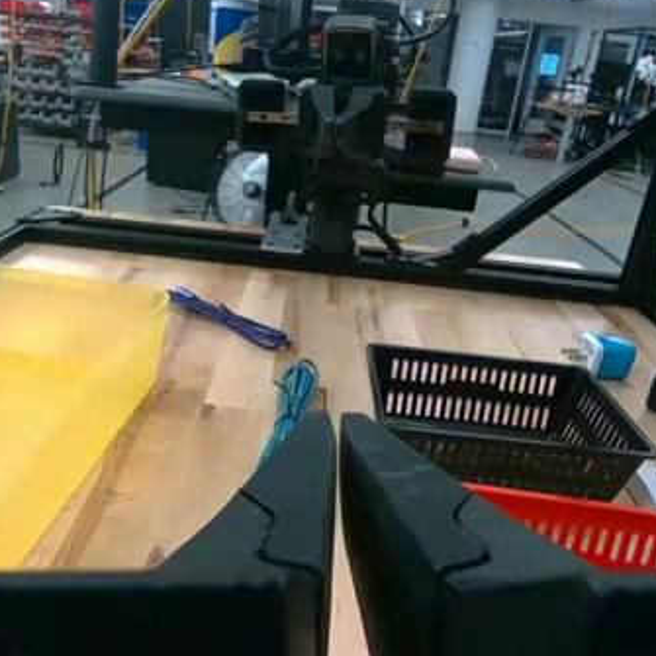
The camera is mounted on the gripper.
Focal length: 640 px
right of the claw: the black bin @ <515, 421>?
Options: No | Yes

Yes

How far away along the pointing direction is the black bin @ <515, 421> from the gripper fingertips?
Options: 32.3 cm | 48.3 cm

32.3 cm

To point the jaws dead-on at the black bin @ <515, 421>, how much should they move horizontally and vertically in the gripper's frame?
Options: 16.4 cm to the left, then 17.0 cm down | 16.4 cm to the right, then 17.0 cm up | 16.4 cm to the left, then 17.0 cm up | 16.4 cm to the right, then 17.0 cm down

16.4 cm to the right, then 17.0 cm down

